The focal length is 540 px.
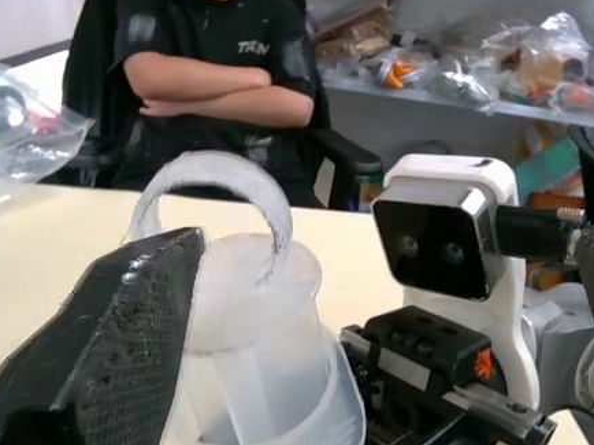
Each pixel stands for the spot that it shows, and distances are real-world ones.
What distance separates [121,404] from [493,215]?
13.9 centimetres

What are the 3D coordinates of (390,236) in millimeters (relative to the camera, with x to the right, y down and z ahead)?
(35, 5, 198)

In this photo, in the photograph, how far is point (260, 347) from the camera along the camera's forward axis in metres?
0.131

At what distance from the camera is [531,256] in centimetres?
17.1

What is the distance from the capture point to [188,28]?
1027 millimetres

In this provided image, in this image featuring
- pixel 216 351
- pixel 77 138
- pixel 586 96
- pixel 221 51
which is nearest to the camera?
pixel 216 351

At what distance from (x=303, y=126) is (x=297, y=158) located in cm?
9.7

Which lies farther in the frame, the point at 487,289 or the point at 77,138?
the point at 77,138

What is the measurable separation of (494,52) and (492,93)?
0.388 feet

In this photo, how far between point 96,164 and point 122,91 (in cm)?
17.4

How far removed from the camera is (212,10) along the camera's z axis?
1029 mm

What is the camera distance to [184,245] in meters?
0.097

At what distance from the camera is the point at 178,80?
995 millimetres

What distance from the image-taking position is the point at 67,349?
0.064 m

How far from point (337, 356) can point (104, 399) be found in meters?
0.090

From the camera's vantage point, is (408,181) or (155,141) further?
(155,141)

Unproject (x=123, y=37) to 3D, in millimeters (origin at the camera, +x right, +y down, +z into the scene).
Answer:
(-315, -338, 996)

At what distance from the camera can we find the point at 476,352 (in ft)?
0.584

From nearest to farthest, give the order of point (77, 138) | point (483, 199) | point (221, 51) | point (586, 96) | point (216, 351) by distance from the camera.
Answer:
1. point (216, 351)
2. point (483, 199)
3. point (77, 138)
4. point (221, 51)
5. point (586, 96)

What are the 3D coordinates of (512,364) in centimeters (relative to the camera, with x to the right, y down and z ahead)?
(8.0, 5.3, 19.6)

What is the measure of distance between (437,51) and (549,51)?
0.295 m

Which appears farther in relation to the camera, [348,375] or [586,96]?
[586,96]

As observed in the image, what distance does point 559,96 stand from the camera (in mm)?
1352
